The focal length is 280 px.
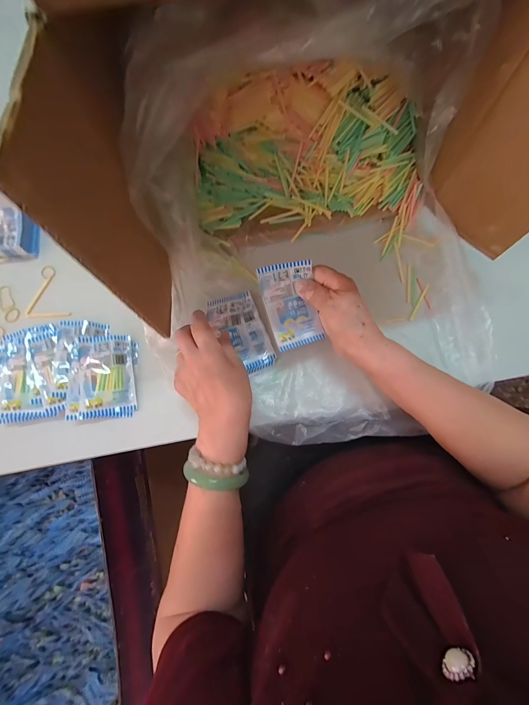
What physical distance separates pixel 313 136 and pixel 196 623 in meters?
0.594

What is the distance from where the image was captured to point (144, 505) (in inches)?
21.57

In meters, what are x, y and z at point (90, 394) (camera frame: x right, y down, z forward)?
(-0.227, 0.055, 0.369)

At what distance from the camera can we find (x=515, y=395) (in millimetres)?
1038

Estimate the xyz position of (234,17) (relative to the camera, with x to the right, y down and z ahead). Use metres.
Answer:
(-0.027, -0.302, 0.256)

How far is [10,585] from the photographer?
0.486 m

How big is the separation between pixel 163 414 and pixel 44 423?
0.153 meters

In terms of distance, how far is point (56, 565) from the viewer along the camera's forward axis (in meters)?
0.496

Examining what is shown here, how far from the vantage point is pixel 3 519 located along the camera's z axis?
0.501m

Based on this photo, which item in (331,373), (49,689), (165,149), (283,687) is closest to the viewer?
(283,687)

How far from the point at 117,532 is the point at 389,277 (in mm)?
558

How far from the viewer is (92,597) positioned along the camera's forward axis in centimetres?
48.0

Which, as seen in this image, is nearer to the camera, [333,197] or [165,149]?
[165,149]

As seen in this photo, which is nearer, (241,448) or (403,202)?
(241,448)

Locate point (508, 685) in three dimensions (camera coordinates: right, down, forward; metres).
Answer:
(0.129, 0.176, 0.150)

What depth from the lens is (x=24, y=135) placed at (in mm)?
157

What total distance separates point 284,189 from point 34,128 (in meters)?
0.326

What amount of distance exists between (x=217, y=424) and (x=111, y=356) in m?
0.184

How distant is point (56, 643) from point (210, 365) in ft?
1.875

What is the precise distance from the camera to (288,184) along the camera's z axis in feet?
1.388

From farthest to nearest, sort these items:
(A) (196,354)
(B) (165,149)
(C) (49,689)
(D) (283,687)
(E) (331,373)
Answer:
1. (C) (49,689)
2. (E) (331,373)
3. (A) (196,354)
4. (B) (165,149)
5. (D) (283,687)

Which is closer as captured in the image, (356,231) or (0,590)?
(356,231)

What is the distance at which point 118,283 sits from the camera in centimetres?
25.2
